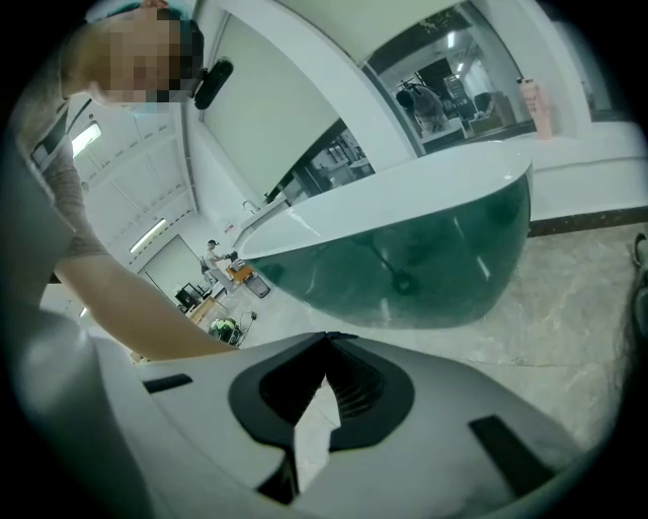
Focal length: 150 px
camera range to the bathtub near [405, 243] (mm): 262
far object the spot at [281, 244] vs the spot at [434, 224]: spot at [281, 244]
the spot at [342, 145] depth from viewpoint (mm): 1030
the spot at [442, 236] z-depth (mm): 220
